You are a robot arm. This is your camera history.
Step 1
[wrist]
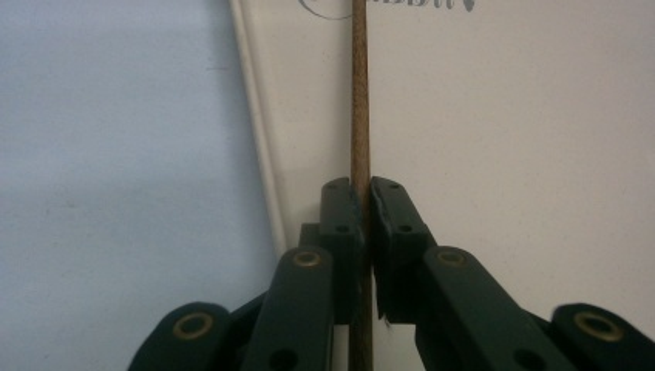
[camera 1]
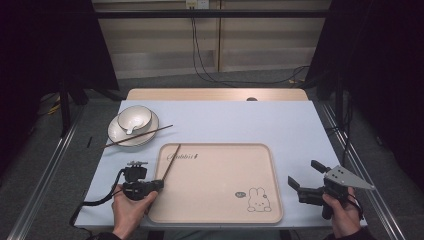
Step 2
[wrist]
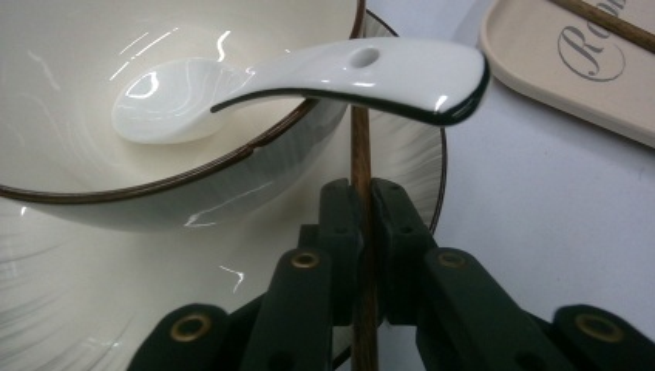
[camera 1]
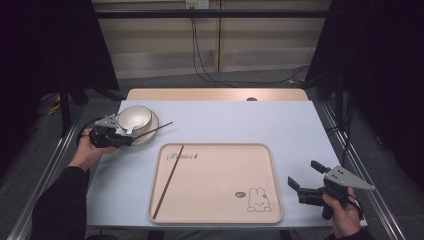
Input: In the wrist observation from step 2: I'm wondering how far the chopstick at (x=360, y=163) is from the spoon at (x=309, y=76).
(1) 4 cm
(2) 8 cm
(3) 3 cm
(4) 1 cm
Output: (1)
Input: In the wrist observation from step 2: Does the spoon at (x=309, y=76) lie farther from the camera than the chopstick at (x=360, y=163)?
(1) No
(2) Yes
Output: (1)
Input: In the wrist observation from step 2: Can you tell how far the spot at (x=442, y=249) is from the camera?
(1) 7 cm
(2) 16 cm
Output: (1)
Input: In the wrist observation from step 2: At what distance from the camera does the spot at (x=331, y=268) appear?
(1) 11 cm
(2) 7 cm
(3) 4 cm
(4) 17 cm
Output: (2)
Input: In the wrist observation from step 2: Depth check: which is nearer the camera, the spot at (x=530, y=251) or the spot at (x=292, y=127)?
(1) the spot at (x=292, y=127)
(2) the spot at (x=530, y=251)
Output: (1)
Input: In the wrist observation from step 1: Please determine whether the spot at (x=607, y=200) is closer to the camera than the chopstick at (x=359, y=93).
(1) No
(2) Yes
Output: (1)
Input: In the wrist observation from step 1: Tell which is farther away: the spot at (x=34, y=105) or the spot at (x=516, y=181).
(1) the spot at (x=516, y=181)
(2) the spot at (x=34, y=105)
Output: (1)
